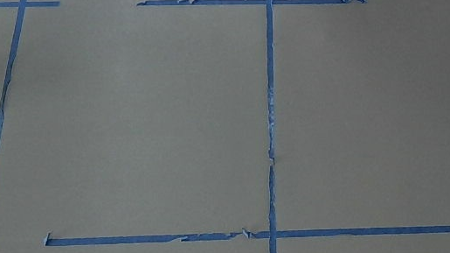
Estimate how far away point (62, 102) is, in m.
0.907
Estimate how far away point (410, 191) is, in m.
0.874
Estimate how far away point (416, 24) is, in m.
0.996
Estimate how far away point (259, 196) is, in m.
0.855
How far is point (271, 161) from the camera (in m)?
0.880
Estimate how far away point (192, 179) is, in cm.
86.5
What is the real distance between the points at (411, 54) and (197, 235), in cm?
43.8
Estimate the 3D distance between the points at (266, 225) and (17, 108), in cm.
41.0
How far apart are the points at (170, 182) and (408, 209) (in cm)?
34.0
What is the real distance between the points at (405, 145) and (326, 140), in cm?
11.9
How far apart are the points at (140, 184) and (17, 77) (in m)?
0.267
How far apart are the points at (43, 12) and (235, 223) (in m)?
0.475
